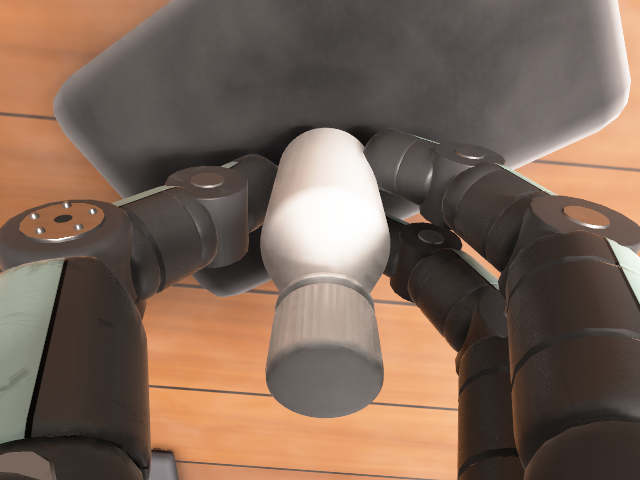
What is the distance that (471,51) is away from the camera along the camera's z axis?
149 millimetres

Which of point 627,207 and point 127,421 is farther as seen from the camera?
point 627,207

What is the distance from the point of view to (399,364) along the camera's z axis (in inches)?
11.32

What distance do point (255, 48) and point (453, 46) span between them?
72mm

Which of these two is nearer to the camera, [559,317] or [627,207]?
[559,317]

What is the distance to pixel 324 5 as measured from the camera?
14.3cm

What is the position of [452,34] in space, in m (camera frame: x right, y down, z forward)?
(0.048, -0.074, 0.146)

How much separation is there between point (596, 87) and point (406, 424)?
267mm

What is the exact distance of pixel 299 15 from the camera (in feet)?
0.474

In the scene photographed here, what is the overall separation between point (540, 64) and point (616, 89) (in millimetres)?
33

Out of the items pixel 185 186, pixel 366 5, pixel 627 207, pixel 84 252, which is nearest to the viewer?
pixel 84 252

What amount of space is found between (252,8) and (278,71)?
0.022 metres

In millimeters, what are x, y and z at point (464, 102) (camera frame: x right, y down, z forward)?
(56, -53, 159)

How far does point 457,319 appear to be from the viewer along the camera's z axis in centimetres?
11.4

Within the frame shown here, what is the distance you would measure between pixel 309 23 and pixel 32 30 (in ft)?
0.427

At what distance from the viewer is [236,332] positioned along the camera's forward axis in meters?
0.276

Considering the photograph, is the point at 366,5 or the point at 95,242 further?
the point at 366,5

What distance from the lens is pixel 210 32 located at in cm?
14.8

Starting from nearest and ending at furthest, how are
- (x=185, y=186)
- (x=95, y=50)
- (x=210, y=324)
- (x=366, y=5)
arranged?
(x=185, y=186)
(x=366, y=5)
(x=95, y=50)
(x=210, y=324)

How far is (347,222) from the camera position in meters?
0.097

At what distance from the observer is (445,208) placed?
118 millimetres

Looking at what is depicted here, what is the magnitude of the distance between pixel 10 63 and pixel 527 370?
0.239 meters

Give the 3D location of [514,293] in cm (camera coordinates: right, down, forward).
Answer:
(3.8, 1.1, 8.1)
